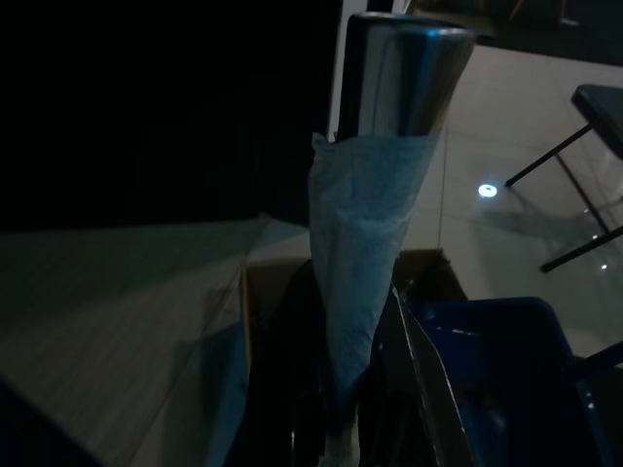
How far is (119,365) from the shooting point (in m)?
0.855

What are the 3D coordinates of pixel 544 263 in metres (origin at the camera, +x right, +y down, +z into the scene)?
(0.694, 0.082, 1.138)

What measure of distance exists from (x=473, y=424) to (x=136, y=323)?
742 millimetres

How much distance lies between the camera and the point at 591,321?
39.11 inches

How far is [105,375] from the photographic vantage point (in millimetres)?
841

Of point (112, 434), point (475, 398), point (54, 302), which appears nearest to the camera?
point (475, 398)

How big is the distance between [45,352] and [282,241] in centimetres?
62.8

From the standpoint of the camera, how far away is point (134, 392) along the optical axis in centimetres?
82.2

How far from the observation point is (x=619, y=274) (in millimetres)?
1116

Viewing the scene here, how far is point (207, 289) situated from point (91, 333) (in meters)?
0.279

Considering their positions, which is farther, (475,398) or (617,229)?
(617,229)

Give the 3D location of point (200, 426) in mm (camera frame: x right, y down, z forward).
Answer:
(-223, 391, 792)

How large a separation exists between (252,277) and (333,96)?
45.5 cm

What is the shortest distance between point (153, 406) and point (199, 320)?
207 mm

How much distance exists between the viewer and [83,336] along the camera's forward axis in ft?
2.928

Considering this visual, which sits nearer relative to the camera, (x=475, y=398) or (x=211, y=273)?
(x=475, y=398)

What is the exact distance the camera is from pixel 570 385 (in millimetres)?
533

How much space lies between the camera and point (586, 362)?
0.502 m

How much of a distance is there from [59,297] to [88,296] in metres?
0.066

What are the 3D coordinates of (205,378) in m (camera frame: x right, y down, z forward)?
(-0.226, 0.314, 0.850)

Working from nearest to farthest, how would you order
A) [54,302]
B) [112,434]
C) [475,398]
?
[475,398], [112,434], [54,302]

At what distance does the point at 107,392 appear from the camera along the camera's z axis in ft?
2.687
